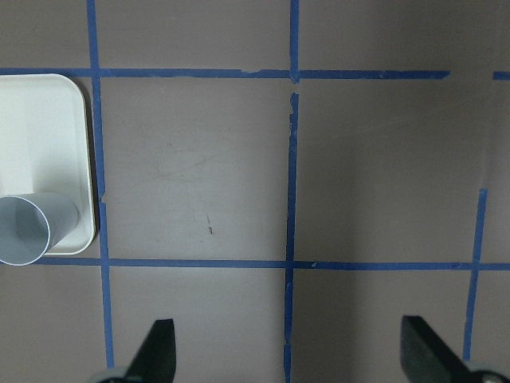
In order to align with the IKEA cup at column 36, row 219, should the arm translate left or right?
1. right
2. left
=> 2. left
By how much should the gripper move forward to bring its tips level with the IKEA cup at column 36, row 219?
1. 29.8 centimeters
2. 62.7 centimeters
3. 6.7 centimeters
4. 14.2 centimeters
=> 1. 29.8 centimeters
